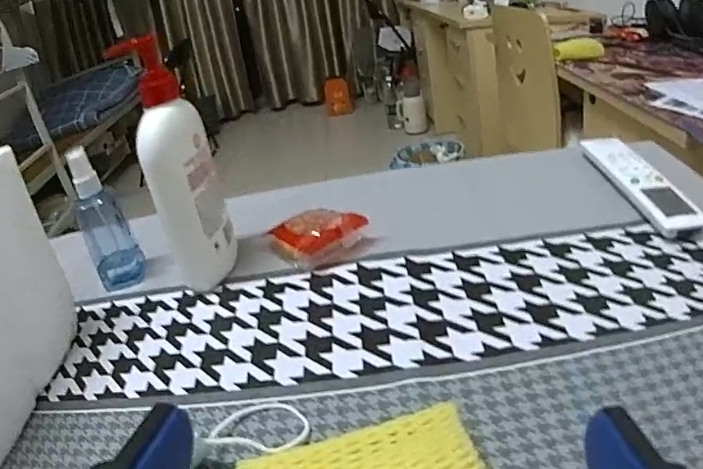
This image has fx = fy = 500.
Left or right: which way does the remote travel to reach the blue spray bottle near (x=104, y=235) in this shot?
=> left
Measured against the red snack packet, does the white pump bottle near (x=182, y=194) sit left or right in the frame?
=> left
